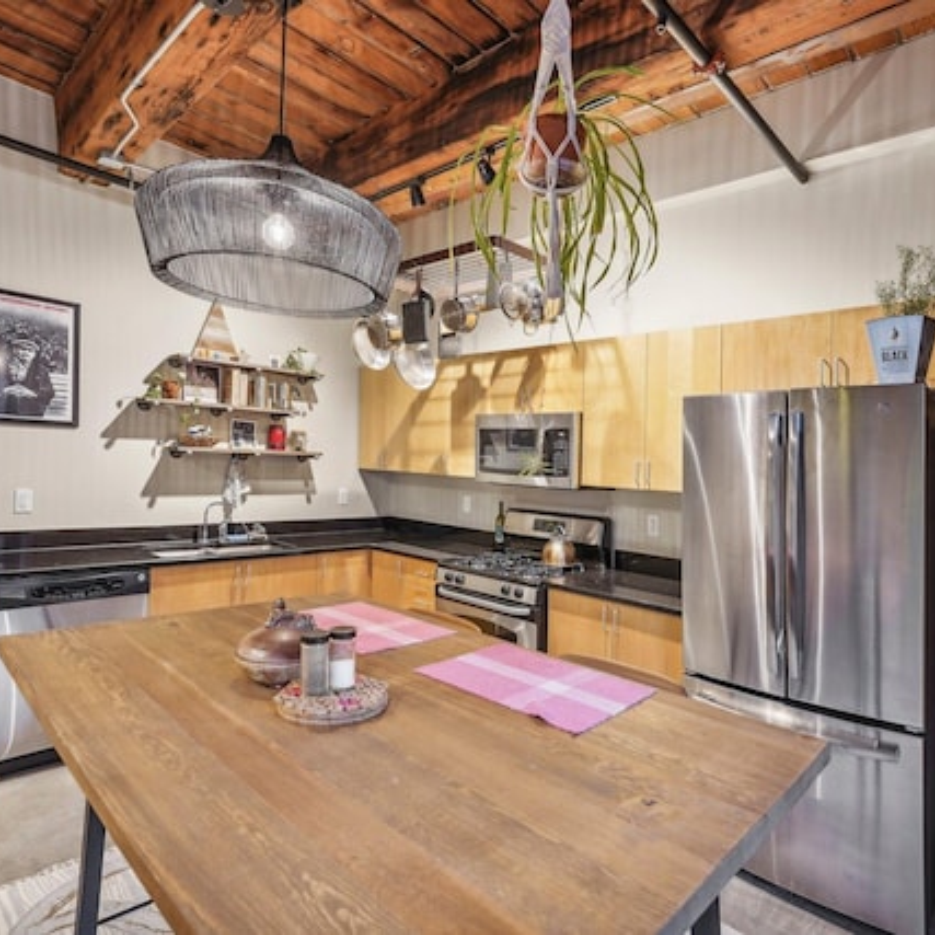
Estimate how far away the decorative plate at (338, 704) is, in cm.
139.4
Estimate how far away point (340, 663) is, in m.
1.496
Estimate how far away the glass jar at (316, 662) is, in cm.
145.1
